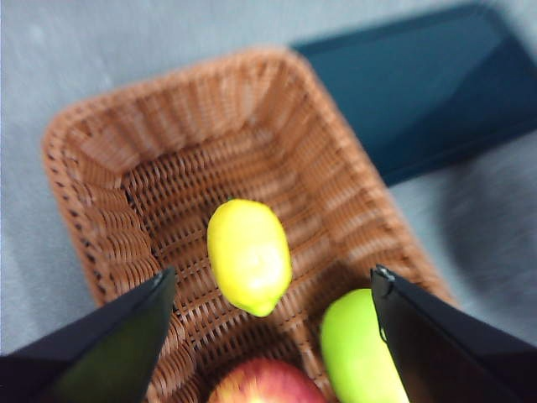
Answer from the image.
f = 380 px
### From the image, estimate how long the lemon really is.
around 80 millimetres

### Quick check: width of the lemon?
around 52 millimetres

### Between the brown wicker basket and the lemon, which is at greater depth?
the brown wicker basket

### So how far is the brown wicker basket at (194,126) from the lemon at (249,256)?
around 128 millimetres

